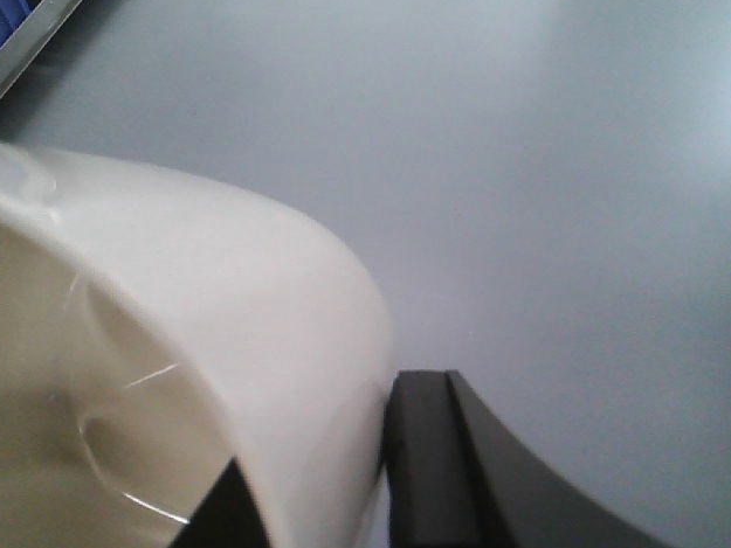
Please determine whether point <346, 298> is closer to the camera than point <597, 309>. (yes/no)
yes
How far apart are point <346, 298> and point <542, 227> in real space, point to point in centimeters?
121
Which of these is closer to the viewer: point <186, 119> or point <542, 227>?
point <542, 227>
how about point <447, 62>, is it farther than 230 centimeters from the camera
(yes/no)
no
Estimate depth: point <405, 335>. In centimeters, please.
118
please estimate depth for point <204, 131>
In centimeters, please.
166
